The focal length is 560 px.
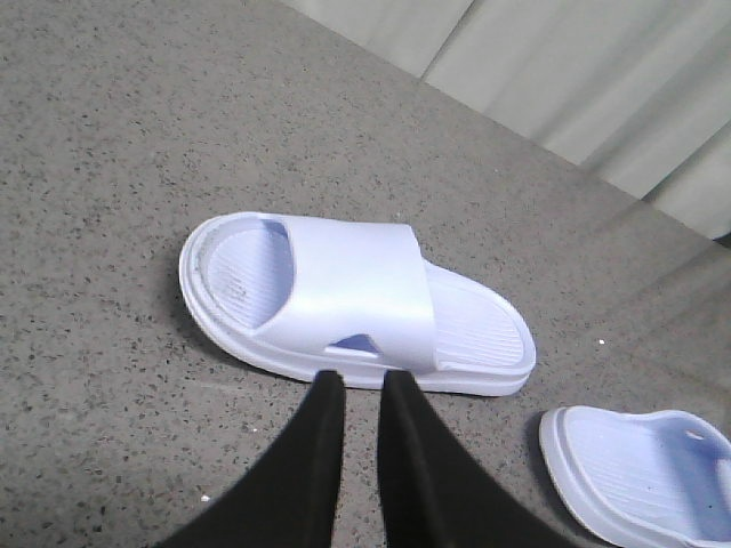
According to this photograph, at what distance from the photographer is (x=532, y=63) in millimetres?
626

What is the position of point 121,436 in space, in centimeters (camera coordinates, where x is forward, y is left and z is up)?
(22.8, 9.8, -7.4)

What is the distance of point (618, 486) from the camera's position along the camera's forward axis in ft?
1.134

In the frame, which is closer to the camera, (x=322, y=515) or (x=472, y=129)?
(x=322, y=515)

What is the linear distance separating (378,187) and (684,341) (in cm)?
37.7

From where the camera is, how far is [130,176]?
0.309 m

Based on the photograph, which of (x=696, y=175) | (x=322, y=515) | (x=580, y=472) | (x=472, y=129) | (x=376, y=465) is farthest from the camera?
(x=696, y=175)

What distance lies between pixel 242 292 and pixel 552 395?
24.3 cm

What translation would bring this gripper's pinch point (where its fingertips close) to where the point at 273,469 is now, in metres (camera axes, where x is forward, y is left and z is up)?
(-0.040, 0.012, 0.003)

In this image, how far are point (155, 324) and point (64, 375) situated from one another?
0.045 meters

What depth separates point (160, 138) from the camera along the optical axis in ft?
1.112

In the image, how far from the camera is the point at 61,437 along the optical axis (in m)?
0.215

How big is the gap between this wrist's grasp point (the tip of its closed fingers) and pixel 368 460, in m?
0.185

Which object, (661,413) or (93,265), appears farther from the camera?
(661,413)

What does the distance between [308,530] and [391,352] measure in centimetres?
22.6

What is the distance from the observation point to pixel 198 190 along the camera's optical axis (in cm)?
33.2

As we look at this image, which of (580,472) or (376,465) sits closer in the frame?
(376,465)

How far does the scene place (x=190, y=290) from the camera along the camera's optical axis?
0.255 meters

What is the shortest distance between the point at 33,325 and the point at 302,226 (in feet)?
0.428

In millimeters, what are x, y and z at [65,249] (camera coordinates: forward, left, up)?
(263, 139, 1)

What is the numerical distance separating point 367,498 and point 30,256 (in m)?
0.190

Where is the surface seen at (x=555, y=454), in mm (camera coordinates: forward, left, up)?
(333, -111, -120)

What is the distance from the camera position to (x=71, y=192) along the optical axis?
28.2 cm

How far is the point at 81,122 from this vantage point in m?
0.312

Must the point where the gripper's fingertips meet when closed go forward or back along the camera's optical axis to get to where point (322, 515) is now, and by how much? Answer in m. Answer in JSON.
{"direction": "back", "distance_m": 0.047}

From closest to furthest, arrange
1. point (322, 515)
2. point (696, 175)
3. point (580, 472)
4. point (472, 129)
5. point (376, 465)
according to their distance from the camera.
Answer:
point (322, 515)
point (376, 465)
point (580, 472)
point (472, 129)
point (696, 175)

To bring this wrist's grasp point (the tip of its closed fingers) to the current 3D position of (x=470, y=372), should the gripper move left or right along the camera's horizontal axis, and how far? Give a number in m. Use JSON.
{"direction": "right", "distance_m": 0.061}
